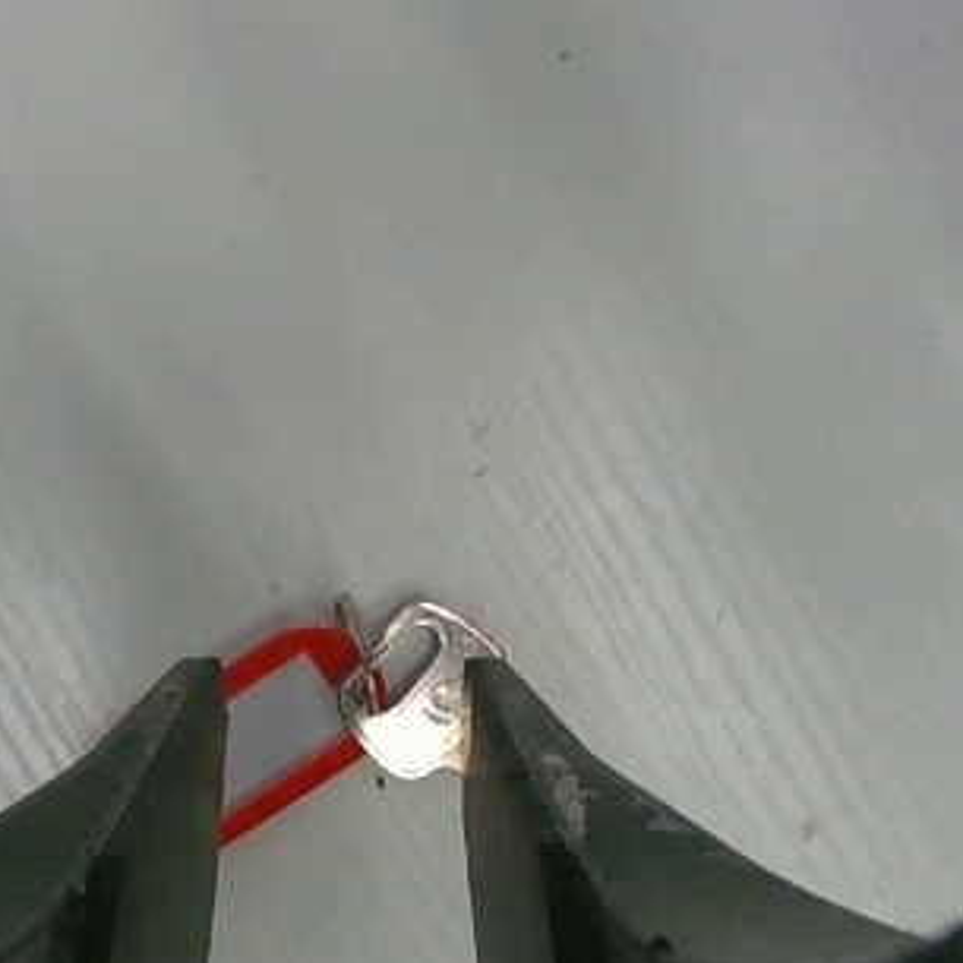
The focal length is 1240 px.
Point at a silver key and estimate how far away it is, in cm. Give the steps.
Location: (418, 740)
Edges: (387, 770), (441, 609)
Apparent size = sqrt((441 - 387)**2 + (770 - 609)**2) = 170 px
Real size ~ 2.5 cm
Depth = focal length * real size / apparent size = 1240 * 2.5 / 170 = 18.2 cm
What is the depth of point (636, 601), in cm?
18.4
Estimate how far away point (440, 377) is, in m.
0.179
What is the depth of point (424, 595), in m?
0.181
